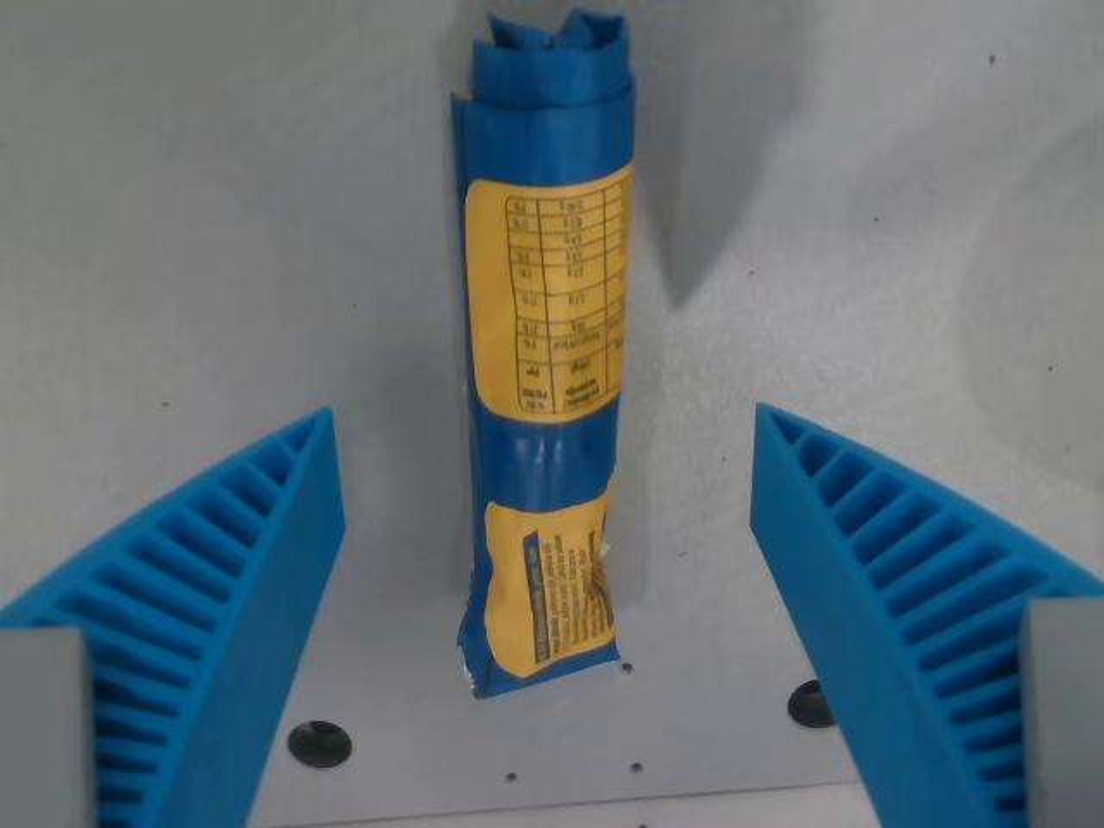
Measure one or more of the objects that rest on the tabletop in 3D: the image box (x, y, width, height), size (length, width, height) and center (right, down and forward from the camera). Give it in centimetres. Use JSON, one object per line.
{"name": "blue plastic package", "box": [452, 10, 183, 687], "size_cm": [14.8, 3.4, 3.6], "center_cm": [-0.1, -0.4, 22.1]}

